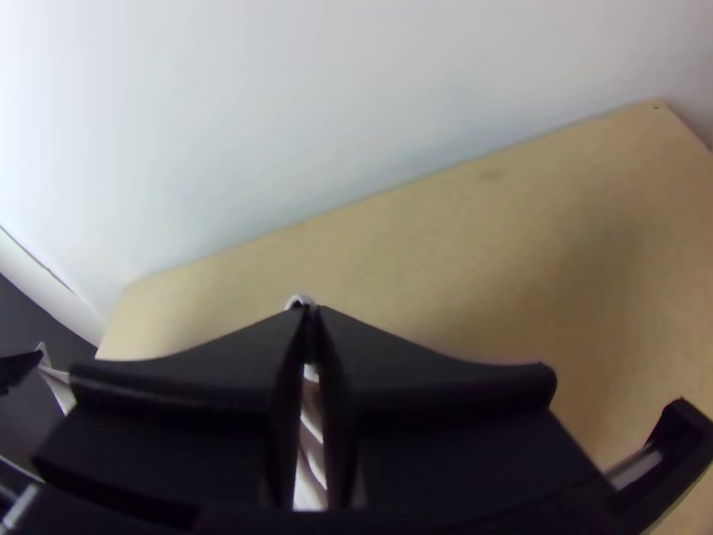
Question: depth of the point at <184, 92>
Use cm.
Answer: 38

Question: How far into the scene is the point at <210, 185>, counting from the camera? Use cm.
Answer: 52

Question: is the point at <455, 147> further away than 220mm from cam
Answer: Yes.

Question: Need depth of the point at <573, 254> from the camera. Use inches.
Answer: 11

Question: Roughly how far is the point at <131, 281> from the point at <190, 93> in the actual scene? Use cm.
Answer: 61

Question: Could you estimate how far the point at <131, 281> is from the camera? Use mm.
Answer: 774

